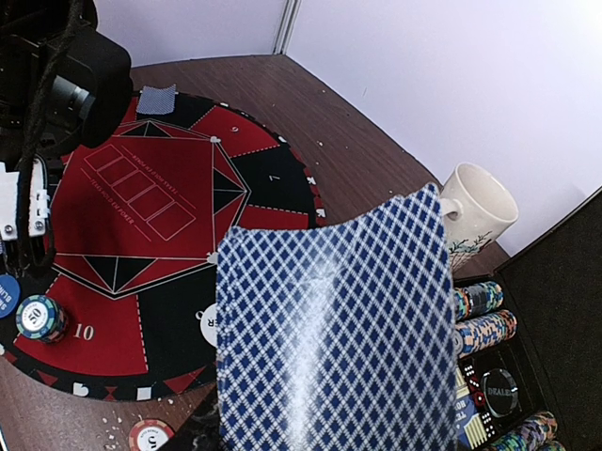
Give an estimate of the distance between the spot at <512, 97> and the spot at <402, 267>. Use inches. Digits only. 20.0
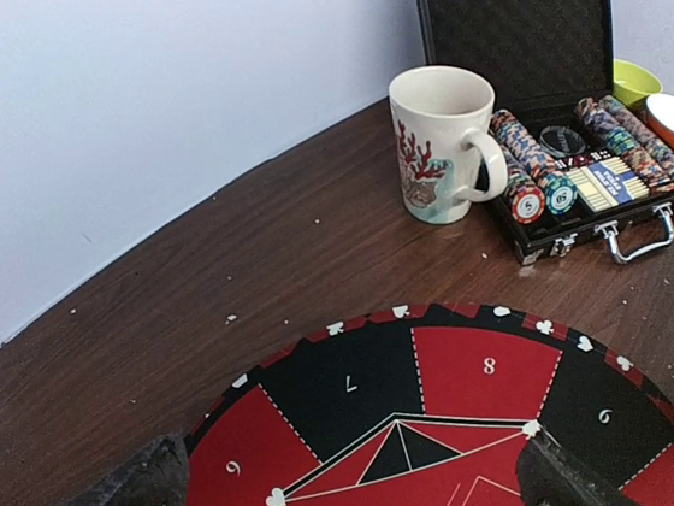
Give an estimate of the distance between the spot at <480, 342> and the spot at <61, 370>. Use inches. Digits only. 16.8
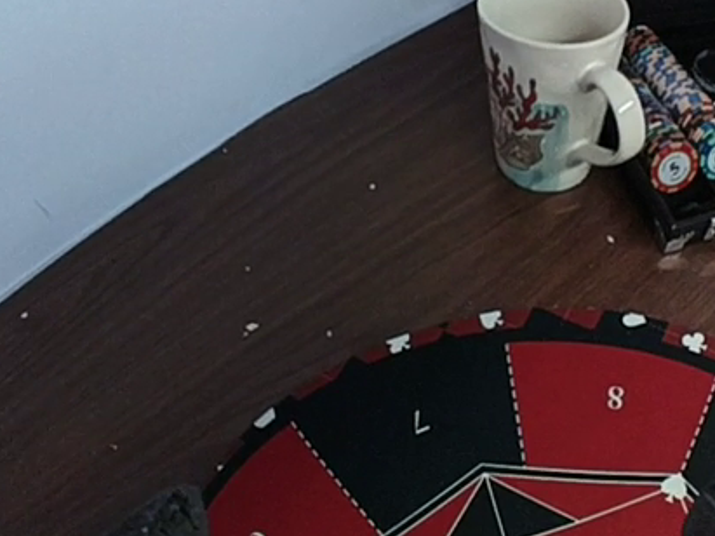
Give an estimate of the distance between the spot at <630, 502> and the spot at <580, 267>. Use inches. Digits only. 6.2
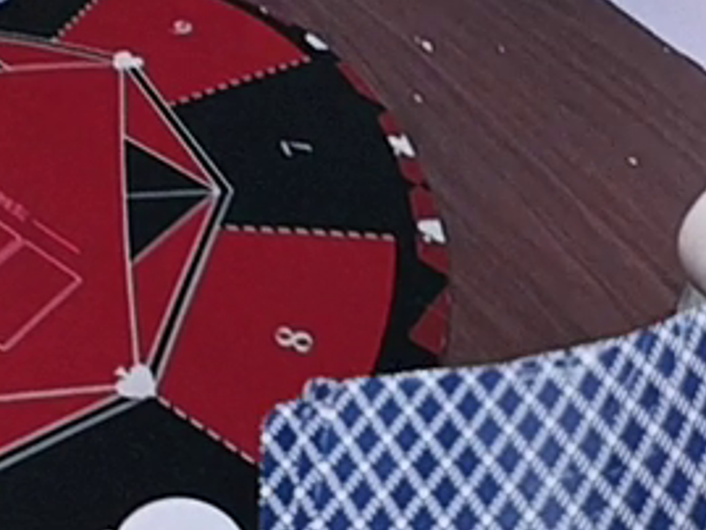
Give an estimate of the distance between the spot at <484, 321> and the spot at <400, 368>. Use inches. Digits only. 1.9
